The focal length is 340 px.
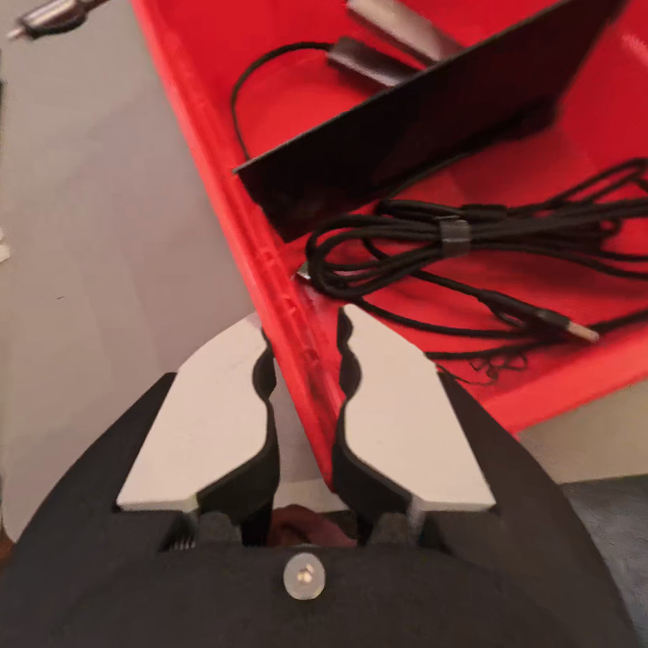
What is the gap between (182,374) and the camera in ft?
0.293

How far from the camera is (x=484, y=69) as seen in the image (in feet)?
0.530

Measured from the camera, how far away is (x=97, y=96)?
294 mm

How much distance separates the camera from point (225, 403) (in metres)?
0.081

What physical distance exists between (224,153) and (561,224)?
163mm

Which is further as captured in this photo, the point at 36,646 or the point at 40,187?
the point at 40,187

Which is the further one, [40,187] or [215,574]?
[40,187]

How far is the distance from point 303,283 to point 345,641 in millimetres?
179

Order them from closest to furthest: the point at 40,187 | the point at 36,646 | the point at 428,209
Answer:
the point at 36,646 < the point at 428,209 < the point at 40,187

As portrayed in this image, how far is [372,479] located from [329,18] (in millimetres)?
293

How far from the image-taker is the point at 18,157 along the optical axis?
11.87 inches

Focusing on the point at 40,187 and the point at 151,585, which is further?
the point at 40,187

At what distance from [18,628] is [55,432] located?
22.9 cm

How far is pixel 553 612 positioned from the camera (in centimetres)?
4.9

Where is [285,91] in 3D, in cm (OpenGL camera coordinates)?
(-3.0, 16.7, -25.4)

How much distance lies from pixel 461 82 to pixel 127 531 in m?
0.203

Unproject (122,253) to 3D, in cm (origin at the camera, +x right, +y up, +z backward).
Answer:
(-15.1, 5.1, -24.8)

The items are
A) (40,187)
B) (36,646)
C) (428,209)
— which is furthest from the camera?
(40,187)

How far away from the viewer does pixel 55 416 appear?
0.223m

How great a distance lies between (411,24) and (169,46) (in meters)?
0.142

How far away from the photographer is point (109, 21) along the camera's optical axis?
1.036 feet

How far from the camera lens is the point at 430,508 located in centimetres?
6.1

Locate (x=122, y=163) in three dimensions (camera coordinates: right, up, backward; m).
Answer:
(-0.162, 0.127, -0.270)
